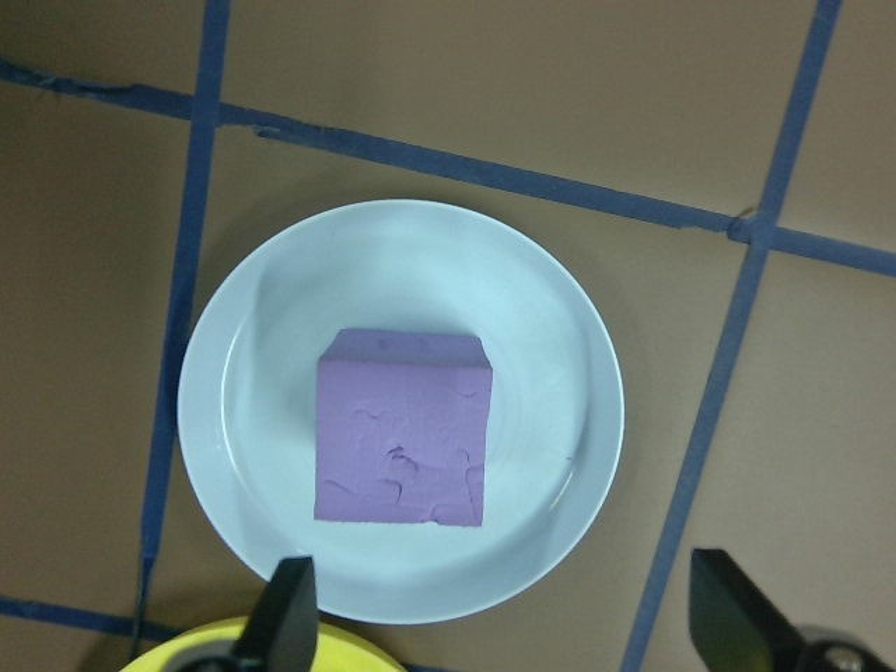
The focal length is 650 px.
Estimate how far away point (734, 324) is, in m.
0.287
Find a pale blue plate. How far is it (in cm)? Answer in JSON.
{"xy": [562, 352], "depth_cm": 28.1}
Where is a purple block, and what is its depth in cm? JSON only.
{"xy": [403, 427], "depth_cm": 22.4}
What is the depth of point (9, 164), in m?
0.262
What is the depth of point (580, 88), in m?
0.264
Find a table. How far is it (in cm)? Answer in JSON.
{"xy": [422, 83], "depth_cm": 26.1}
